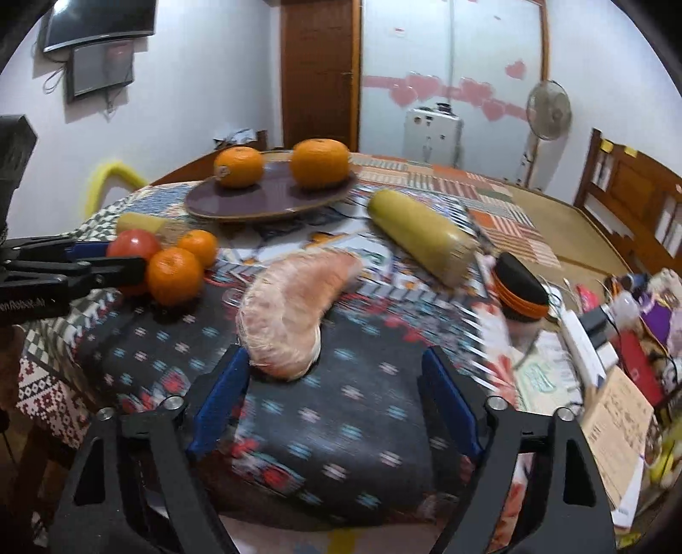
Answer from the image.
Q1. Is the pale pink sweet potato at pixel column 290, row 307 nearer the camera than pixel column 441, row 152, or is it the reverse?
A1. pale pink sweet potato at pixel column 290, row 307

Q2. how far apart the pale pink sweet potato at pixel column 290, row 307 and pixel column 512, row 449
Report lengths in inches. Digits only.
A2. 4.5

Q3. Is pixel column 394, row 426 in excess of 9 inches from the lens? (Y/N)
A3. N

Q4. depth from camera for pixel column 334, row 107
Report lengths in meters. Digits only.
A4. 2.263

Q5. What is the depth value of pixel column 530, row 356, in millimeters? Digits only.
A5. 306

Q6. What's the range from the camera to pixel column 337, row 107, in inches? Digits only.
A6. 89.0

